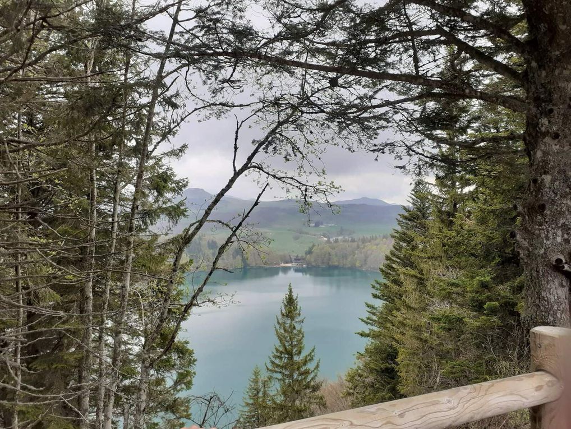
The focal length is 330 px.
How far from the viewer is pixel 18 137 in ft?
12.4

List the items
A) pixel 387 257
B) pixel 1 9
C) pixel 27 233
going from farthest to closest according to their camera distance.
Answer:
1. pixel 387 257
2. pixel 27 233
3. pixel 1 9

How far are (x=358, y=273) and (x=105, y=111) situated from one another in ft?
153

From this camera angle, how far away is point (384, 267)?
42.6 feet

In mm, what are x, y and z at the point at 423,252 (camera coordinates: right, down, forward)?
(4272, 1161, 10352)

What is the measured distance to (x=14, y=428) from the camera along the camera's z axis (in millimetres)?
4109

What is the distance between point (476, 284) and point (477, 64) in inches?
145

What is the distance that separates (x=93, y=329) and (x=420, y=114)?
5.88 meters

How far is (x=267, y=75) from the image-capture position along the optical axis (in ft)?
11.5

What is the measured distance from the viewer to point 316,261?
48438 mm

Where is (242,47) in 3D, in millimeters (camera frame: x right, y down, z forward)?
(-407, -1560, 3137)

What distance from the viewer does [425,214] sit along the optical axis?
1182cm

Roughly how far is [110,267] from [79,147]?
131cm

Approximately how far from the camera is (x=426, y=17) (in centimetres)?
305

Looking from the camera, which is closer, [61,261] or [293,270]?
[61,261]

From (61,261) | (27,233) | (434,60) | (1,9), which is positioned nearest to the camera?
(1,9)

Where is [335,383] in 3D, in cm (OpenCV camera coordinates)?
(268, 913, 1811)

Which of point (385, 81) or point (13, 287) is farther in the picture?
point (13, 287)

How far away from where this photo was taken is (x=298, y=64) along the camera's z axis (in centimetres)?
313

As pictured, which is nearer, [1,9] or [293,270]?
[1,9]

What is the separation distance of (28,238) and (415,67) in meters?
4.56

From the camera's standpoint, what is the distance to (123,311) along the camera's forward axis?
10.6 feet

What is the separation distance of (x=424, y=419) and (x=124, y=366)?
22.2 feet
